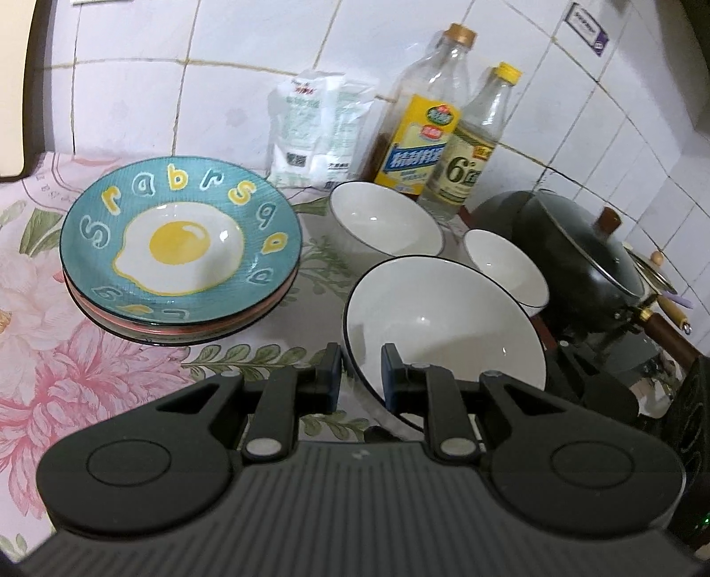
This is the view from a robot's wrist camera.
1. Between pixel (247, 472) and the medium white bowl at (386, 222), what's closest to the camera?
Pixel (247, 472)
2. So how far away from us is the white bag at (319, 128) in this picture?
About 0.351 metres
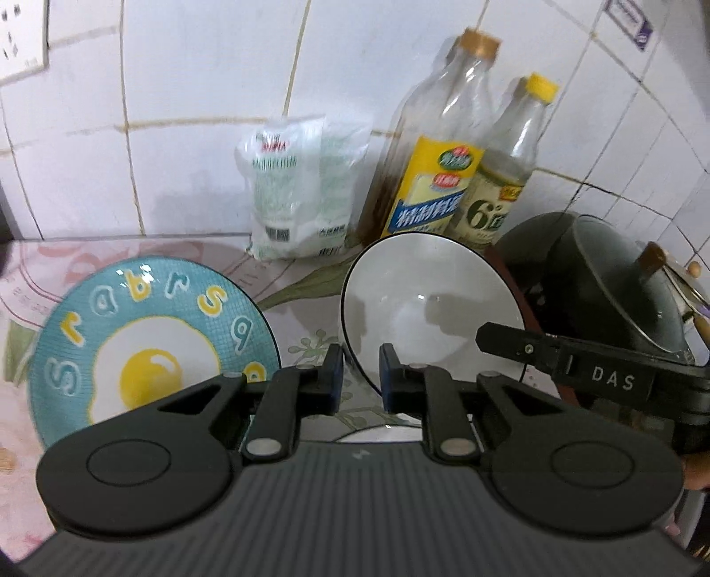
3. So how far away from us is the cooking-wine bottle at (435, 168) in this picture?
About 0.277 metres
